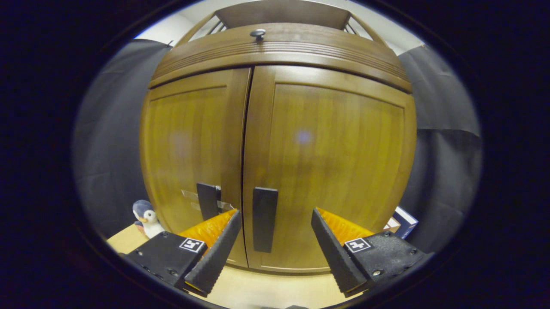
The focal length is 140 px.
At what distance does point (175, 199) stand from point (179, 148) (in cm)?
13.5

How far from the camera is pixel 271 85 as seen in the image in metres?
0.162

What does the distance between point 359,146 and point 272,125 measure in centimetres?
12.3

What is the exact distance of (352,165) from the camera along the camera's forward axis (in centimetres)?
16.9

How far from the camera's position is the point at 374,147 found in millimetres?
159

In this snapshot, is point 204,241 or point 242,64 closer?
point 204,241

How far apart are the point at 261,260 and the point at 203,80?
442 millimetres

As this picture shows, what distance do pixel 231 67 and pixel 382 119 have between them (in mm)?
247

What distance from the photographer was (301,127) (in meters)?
0.169

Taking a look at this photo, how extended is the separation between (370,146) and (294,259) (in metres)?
0.303

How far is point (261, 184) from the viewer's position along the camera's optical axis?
191 millimetres

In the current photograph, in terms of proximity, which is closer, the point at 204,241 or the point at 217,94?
the point at 204,241

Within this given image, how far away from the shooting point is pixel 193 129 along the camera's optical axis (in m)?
0.188

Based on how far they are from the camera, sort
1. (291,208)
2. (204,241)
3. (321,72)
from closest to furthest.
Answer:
(204,241)
(321,72)
(291,208)

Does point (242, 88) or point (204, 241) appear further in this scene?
point (242, 88)

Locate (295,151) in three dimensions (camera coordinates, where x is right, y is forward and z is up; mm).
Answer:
(26, 176, 10)

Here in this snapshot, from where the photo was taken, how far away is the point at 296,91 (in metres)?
0.160

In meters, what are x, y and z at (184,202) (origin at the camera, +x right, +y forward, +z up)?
(-0.187, 0.222, -0.105)

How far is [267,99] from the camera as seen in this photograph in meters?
0.167

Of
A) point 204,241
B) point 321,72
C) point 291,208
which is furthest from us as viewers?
point 291,208

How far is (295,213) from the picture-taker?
0.194 m

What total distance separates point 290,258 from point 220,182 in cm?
24.5

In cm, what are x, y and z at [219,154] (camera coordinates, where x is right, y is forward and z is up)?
(-8.3, 19.0, 0.5)
